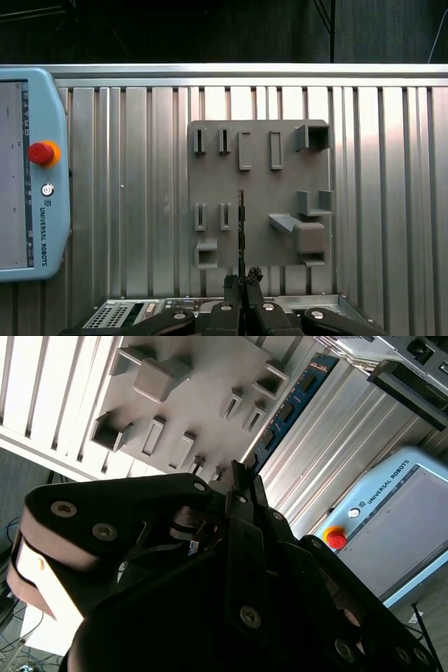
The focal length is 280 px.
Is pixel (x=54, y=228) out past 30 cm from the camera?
yes
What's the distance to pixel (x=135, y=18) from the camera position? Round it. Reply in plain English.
The range from the camera to pixel (x=135, y=18) is 125 cm.
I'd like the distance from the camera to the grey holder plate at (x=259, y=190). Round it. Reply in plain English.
The grey holder plate at (x=259, y=190) sits 41 cm from the camera.
